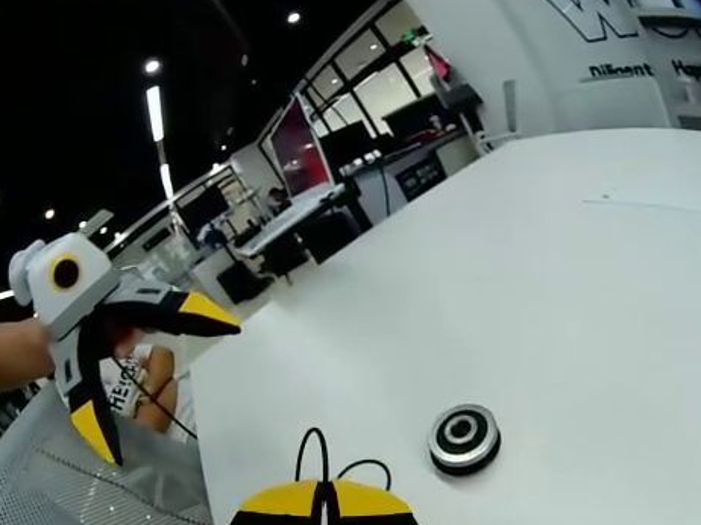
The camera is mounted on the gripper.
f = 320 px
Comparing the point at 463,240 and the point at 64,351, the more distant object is the point at 463,240.
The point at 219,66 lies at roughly 2.794 m from the camera.
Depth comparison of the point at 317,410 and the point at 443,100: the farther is the point at 443,100.
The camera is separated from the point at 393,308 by 0.364 m.
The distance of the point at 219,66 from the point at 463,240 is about 3.524 m.
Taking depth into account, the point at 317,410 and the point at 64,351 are 0.226 m apart.
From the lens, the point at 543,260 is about 0.301 m away.
